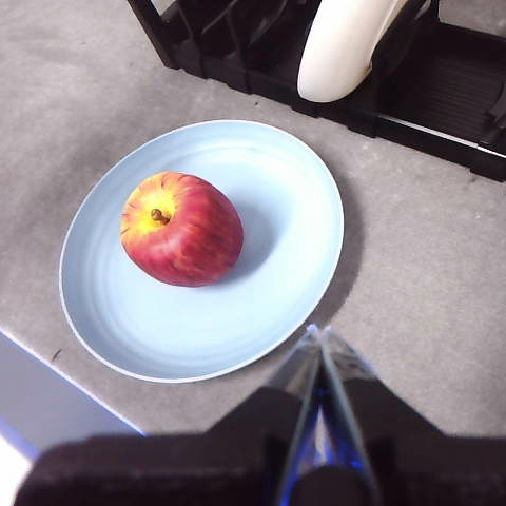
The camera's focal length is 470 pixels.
<question>I'm curious how wide the plate located at x=280, y=232 is. Use centimetres. Answer in JSON.</question>
<answer>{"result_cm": 19.8}</answer>
